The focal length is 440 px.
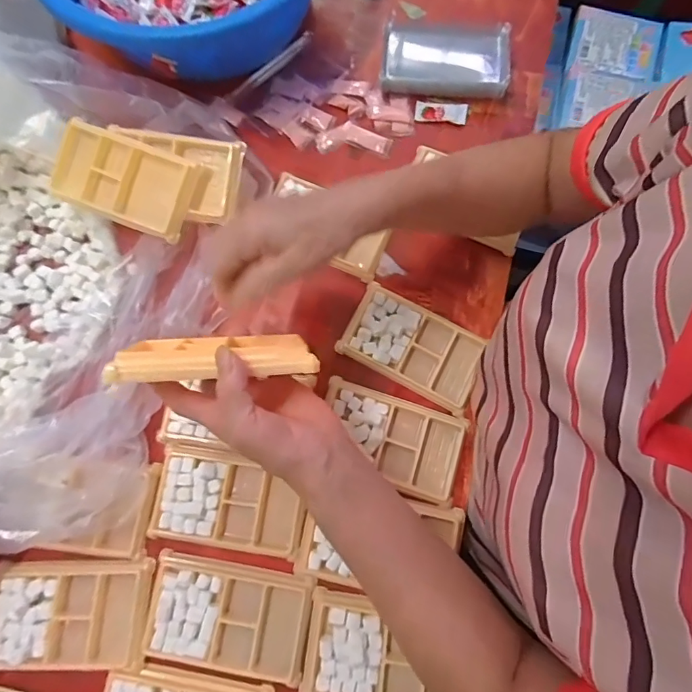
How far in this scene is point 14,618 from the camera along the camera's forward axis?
404 millimetres

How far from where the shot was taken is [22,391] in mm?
434

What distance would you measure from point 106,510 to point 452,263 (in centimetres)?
39.4

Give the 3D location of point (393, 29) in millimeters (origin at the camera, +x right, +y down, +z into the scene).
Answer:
(57, -372, 480)

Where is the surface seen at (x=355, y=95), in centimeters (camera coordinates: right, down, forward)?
(1.1, -29.5, 48.8)

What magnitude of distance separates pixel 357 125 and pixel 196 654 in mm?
530

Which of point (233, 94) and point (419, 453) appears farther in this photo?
point (233, 94)

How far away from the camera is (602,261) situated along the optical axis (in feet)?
0.829

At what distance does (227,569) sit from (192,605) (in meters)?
0.039

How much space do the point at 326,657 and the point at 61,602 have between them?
0.759 ft

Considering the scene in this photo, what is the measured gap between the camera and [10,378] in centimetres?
43.6

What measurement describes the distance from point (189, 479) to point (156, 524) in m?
0.047

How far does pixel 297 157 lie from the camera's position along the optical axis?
1.570ft

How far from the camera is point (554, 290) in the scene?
10.96 inches

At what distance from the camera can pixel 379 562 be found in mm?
306

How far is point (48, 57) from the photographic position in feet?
1.270

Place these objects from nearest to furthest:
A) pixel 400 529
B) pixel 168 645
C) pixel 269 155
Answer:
pixel 400 529 → pixel 168 645 → pixel 269 155

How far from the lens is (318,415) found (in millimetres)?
331

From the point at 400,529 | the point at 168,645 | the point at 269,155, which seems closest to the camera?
the point at 400,529

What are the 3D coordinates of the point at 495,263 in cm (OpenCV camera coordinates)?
(15.9, -9.0, 46.0)

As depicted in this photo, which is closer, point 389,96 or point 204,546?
point 204,546

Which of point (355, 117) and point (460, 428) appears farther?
point (355, 117)

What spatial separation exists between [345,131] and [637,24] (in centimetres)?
55.5
